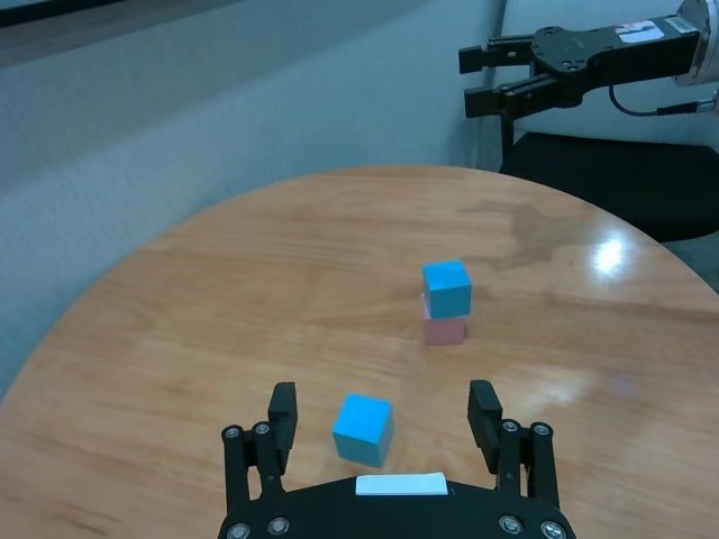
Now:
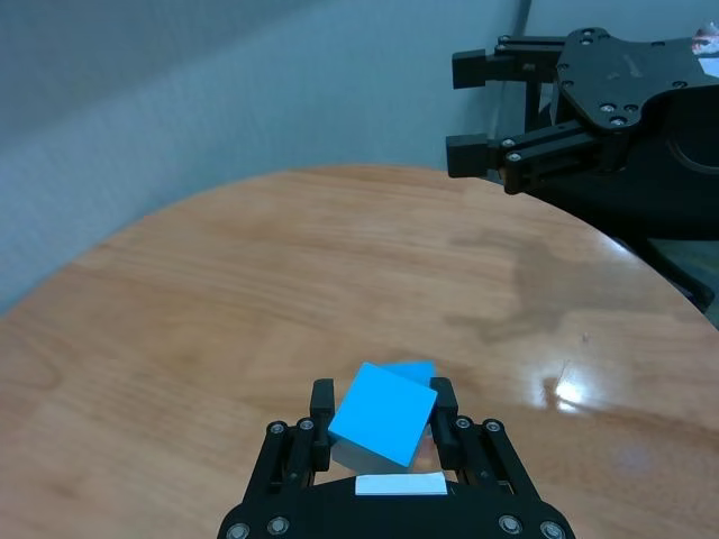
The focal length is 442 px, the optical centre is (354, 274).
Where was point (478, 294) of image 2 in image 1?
[484, 242]
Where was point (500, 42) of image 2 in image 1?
[490, 40]
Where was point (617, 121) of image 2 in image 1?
[572, 69]
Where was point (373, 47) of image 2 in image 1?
[372, 84]
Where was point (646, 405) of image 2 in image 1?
[621, 298]
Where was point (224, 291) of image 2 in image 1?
[278, 256]
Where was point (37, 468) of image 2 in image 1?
[148, 379]
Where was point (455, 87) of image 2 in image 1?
[461, 73]
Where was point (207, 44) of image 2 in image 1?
[248, 75]
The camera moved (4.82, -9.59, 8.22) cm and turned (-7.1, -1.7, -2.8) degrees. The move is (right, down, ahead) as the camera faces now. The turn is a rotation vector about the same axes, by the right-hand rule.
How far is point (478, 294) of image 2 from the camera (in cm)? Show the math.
Same point in image 1: (484, 242)
Lens distortion: small
With the camera's turn undone = (484, 242) rotated by (7.1, 1.7, 2.8) degrees = (503, 193)
Disparity in y = 193 − 294 = -101 px
Pixels from centre = 193 − 274 = -81 px
Depth = (focal length × move down − pixels from centre × move ahead) / disparity = (442 × (-9.59) − (-81) × 8.22) / (-101) = (-4238.78 − (-665.82)) / (-101) = -3572.96 / (-101) = 35.4 cm
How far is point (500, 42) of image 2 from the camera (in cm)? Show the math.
Same point in image 1: (490, 40)
Lens distortion: small
With the camera's turn undone = (490, 40) rotated by (7.1, 1.7, 2.8) degrees = (530, -30)
Disparity in y = -30 − 42 = -72 px
Pixels from centre = -30 − 274 = -304 px
Depth = (focal length × move down − pixels from centre × move ahead) / disparity = (442 × (-9.59) − (-304) × 8.22) / (-72) = (-4238.78 − (-2498.88)) / (-72) = -1739.9 / (-72) = 24.2 cm
